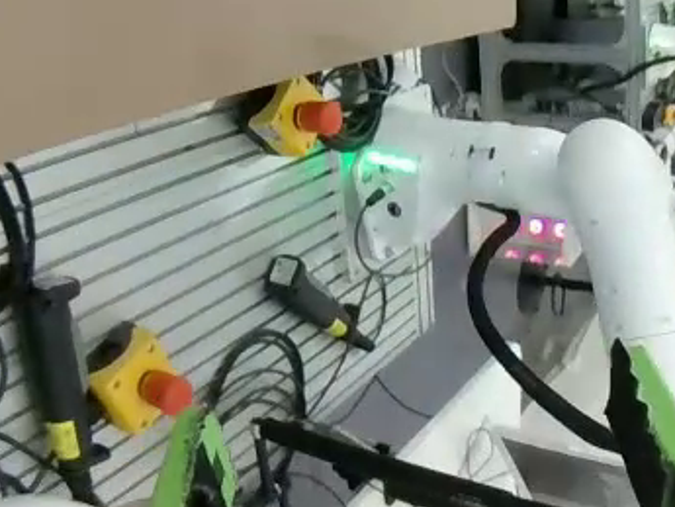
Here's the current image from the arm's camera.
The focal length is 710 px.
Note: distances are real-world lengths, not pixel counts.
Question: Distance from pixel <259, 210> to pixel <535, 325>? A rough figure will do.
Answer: 3.28 metres

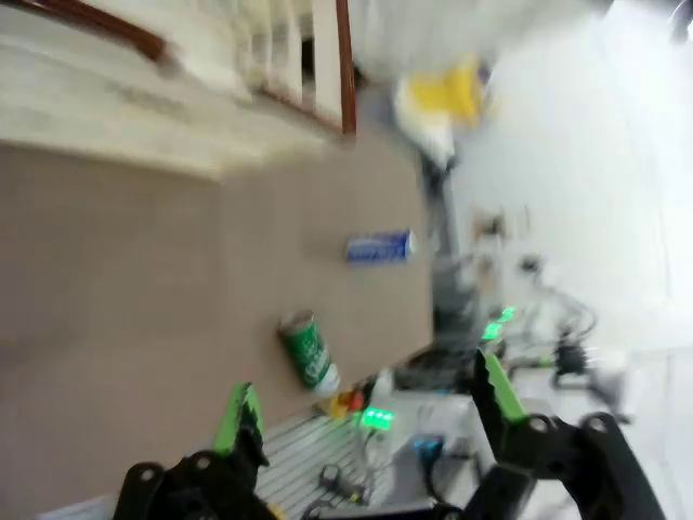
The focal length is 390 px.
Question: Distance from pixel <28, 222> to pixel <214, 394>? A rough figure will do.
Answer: 0.30 metres

